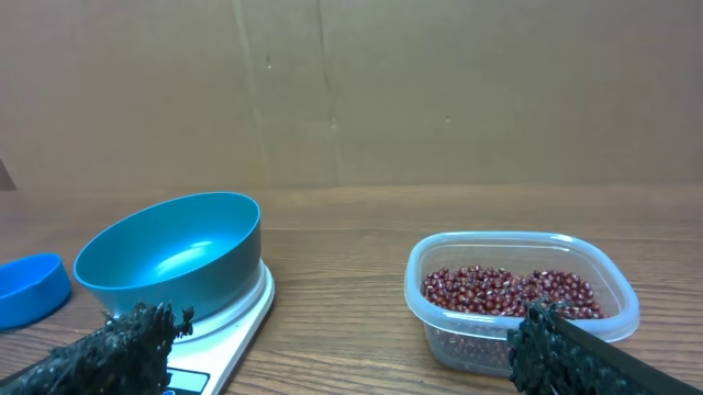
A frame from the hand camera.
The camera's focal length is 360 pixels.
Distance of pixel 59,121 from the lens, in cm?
73.8 centimeters
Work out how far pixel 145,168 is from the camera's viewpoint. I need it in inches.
29.2 inches
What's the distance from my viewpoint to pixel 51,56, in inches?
26.8 inches
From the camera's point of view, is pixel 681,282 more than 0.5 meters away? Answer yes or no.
No
